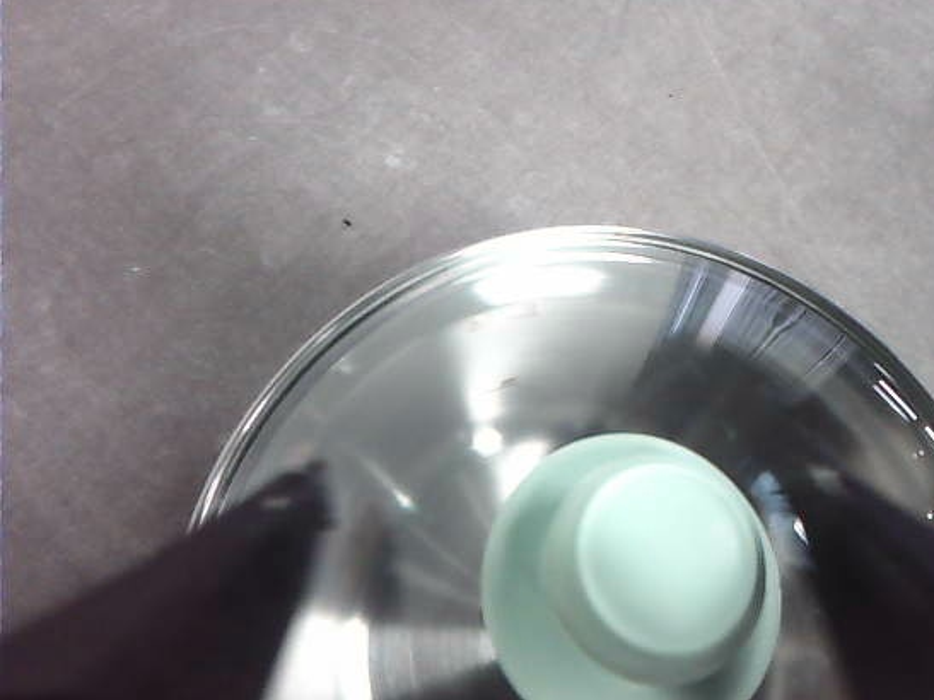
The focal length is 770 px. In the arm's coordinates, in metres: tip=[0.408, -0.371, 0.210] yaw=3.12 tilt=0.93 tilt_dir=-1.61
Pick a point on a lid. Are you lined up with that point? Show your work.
Lid: pixel (513, 344)
Spot straight below the gripper: (565, 479)
Gap right in the image ~ -0.010 m
Gap up in the image ~ 0.038 m
Image right, in the arm's axes = (cos(yaw), sin(yaw)) = (cos(3.12), sin(3.12)) = (-1.000, 0.022)
Image up, in the arm's axes = (-sin(yaw), cos(yaw)) = (-0.022, -1.000)
Move = gap right * image right + gap up * image up = -0.010 * (-1.000, 0.022) + 0.038 * (-0.022, -1.000) = (0.009, -0.038) m
New position = tip + move = (0.408, -0.371) + (0.009, -0.038) = (0.417, -0.409) m
Length of the move = sqrt(0.009**2 + (-0.038)**2) = 0.039 m
Lined up (within 0.02 m)? 0.039 >= 0.02, so no
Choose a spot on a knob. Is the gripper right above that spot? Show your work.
Knob: pixel (630, 574)
Spot straight below the gripper: (565, 479)
Gap right in the image ~ 0.009 m
Gap up in the image ~ -0.017 m
Image right, in the arm's axes = (cos(yaw), sin(yaw)) = (cos(3.12), sin(3.12)) = (-1.000, 0.022)
Image up, in the arm's axes = (-sin(yaw), cos(yaw)) = (-0.022, -1.000)
Move = gap right * image right + gap up * image up = 0.009 * (-1.000, 0.022) + (-0.017) * (-0.022, -1.000) = (-0.009, 0.017) m
New position = tip + move = (0.408, -0.371) + (-0.009, 0.017) = (0.399, -0.354) m
Length of the move = sqrt((-0.009)**2 + 0.017**2) = 0.019 m
Lined up (within 0.02 m)? 0.019 < 0.02, so yes
